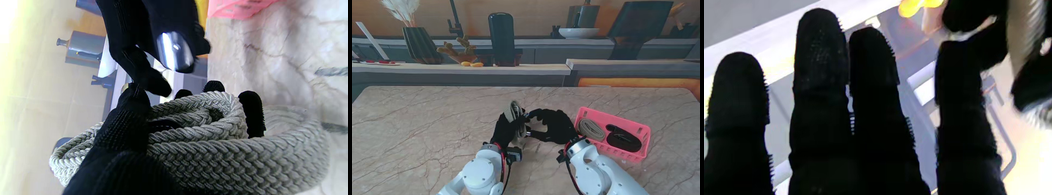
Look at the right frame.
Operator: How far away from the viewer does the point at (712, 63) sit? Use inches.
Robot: 14.7 inches
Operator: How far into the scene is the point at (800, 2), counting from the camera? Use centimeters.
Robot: 42.4 centimeters
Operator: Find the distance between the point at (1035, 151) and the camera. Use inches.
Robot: 22.0 inches
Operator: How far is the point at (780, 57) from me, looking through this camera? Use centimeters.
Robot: 40.3 centimeters
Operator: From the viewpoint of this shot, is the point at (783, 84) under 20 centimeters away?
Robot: no
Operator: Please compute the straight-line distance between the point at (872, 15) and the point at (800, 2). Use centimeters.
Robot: 10.3 centimeters
